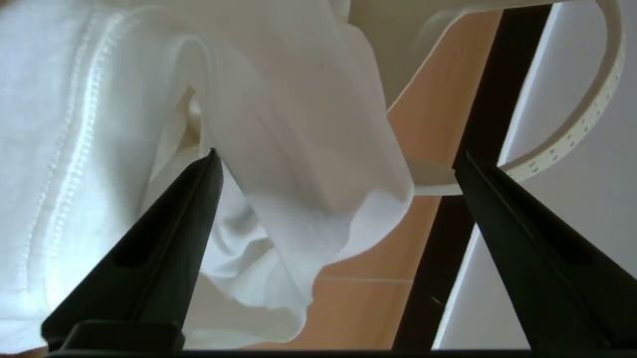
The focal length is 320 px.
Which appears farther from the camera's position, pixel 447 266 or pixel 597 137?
pixel 447 266

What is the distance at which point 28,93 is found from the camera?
10.0 centimetres

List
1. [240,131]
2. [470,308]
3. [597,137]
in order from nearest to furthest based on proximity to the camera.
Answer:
[240,131], [597,137], [470,308]

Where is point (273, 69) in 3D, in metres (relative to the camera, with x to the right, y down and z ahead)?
(-0.019, -0.048, 0.142)

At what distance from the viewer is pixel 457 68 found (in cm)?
62.7

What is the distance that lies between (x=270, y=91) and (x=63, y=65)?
71 millimetres

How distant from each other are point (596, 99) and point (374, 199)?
0.363 ft

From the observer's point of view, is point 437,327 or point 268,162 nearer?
point 268,162

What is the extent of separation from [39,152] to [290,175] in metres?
0.088

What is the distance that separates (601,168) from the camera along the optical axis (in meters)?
0.474

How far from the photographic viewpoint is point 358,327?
663 mm

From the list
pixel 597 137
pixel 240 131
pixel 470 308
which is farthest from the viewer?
pixel 470 308

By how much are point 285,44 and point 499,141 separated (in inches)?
23.46

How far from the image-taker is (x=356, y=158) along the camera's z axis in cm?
15.2

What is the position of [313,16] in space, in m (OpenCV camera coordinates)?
(-0.001, -0.080, 0.161)

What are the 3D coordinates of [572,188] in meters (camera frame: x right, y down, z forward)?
(0.401, 0.016, 0.502)

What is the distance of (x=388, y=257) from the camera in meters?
0.663

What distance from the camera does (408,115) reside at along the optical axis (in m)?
0.604

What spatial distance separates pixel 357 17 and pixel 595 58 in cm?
46.6

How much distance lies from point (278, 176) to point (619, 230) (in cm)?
53.4

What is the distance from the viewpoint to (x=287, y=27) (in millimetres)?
151

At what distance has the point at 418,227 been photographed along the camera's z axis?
68.1cm

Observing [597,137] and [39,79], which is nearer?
[39,79]
